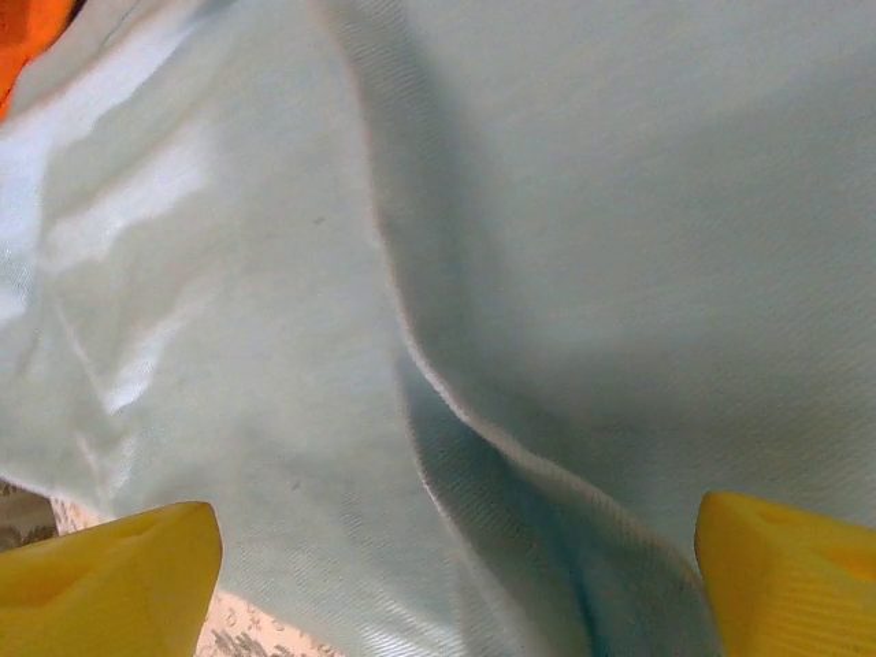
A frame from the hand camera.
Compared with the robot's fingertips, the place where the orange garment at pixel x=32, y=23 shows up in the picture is higher.
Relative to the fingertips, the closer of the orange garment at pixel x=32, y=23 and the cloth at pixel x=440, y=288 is the cloth.
